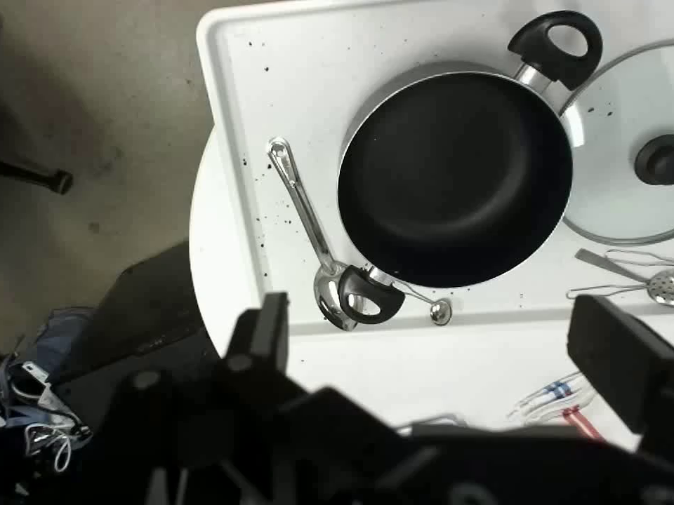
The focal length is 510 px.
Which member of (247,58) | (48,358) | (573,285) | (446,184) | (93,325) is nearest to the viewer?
(247,58)

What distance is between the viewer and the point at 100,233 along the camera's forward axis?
1621 millimetres

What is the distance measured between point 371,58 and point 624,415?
53.0 cm

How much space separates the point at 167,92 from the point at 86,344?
70.5cm

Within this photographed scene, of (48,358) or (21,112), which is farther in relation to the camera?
(48,358)

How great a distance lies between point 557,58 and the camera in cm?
47.9

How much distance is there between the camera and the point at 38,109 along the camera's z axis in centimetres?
143.2

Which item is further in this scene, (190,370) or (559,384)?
(190,370)

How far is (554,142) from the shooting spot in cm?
56.9

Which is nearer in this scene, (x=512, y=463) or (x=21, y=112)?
(x=512, y=463)

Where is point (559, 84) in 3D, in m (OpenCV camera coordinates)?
(0.255, -0.193, 0.596)

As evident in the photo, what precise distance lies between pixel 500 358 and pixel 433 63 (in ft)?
1.497

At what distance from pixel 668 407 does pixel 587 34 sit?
0.472m

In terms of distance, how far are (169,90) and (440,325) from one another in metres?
1.026

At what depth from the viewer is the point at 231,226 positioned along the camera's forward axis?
715 mm

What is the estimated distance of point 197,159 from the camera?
1.479m

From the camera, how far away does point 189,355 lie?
117.0 cm

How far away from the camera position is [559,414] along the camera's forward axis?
2.791 ft

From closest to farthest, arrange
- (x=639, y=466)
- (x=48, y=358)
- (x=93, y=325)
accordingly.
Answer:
(x=639, y=466)
(x=93, y=325)
(x=48, y=358)

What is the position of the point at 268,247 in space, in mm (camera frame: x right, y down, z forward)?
(-98, -6, 731)

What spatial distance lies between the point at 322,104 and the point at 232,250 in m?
0.247

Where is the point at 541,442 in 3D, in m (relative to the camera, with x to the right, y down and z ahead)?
(0.038, 0.035, 0.096)

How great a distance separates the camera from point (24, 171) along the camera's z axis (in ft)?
4.690
